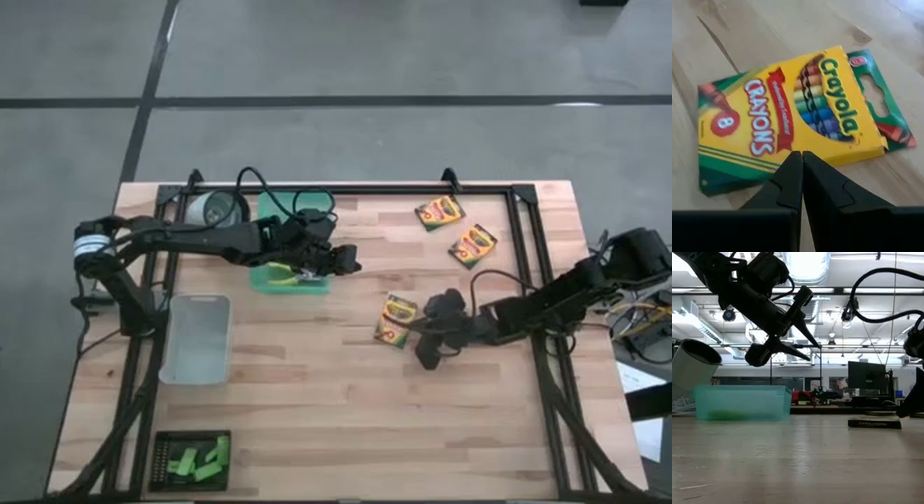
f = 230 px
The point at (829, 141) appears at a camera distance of 11.7 centimetres.
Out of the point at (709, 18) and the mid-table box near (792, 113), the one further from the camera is the point at (709, 18).
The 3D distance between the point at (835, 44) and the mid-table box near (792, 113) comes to 6.5 centimetres.
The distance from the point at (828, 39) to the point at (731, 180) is 11.4 centimetres.
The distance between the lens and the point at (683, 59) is 17.6 centimetres.
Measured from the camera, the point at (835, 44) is 15.9 centimetres away.
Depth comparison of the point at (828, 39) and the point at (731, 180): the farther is the point at (828, 39).
